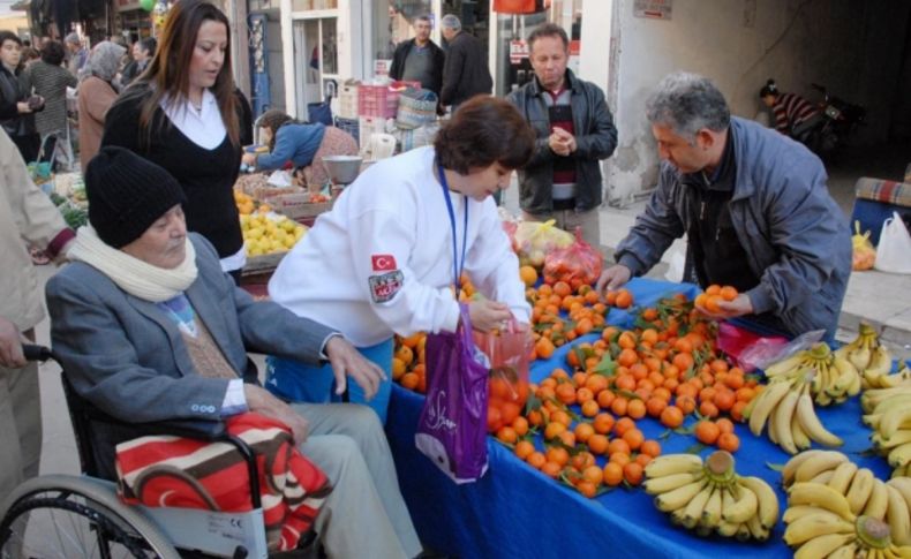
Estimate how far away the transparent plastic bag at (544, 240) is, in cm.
352.9
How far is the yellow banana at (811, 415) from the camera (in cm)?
202.7
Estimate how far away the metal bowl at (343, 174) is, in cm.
552.7
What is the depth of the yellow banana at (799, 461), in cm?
185.1
